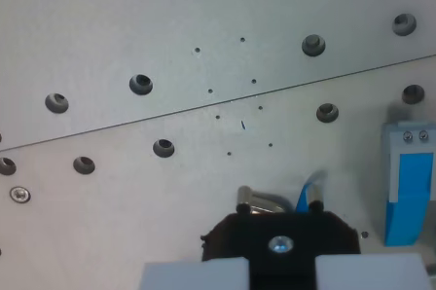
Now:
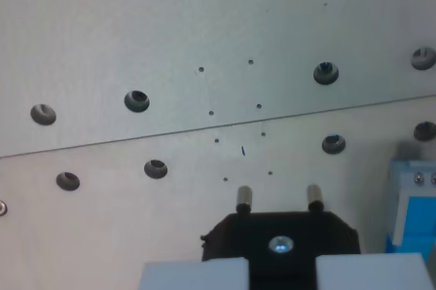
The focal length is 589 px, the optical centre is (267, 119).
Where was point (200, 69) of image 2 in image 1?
[197, 50]
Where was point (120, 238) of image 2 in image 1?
[136, 218]
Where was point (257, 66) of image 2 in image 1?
[249, 43]
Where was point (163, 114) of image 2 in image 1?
[166, 95]
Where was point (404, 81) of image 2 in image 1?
[387, 47]
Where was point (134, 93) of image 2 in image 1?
[138, 77]
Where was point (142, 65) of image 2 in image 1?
[143, 50]
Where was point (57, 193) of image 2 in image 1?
[75, 177]
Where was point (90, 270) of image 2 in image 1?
[111, 250]
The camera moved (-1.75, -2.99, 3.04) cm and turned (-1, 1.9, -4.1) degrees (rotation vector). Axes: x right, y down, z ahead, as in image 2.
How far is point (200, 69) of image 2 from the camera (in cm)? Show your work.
Match in image 1: (197, 50)
Lens distortion: small
Without the rotation = (197, 50) rotated by (1, -1.9, 4.1) degrees = (182, 34)
Disparity in y = 34 - 69 = -35 px
Pixels from centre = 34 - 119 = -85 px
Depth = (focal length * move down - pixels from centre * move ahead) / disparity = (589 * (-2.99) - (-85) * 3.04) / (-35) = (-1761.11 - (-258.4)) / (-35) = -1502.71 / (-35) = 42.9 cm
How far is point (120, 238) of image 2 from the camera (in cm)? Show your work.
Match in image 1: (136, 218)
Lens distortion: small
Without the rotation = (136, 218) rotated by (1, -1.9, 4.1) degrees = (109, 198)
Disparity in y = 198 - 238 = -40 px
Pixels from centre = 198 - 119 = 79 px
Depth = (focal length * move down - pixels from centre * move ahead) / disparity = (589 * (-2.99) - 79 * 3.04) / (-40) = (-1761.11 - 240.16) / (-40) = -2001.27 / (-40) = 50.0 cm
